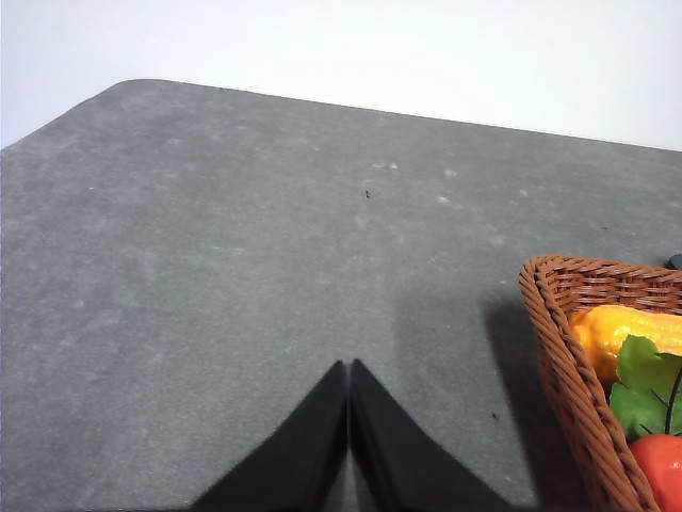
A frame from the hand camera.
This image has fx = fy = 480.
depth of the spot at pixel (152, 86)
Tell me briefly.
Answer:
It's roughly 27.4 inches from the lens.
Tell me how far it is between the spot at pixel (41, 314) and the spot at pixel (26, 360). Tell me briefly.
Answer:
roughly 1.5 inches
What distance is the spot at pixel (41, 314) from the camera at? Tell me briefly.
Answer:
Its depth is about 11.5 inches.
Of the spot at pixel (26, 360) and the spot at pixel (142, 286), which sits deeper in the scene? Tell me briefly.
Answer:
That would be the spot at pixel (142, 286).
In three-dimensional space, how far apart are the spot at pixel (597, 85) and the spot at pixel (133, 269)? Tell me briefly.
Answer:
The distance is about 26.4 inches.
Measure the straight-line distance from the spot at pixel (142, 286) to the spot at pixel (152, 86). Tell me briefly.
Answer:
~18.8 inches
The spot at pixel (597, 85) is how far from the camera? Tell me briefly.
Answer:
Around 27.7 inches.
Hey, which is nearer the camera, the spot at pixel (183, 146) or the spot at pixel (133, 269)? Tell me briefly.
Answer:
The spot at pixel (133, 269) is closer to the camera.
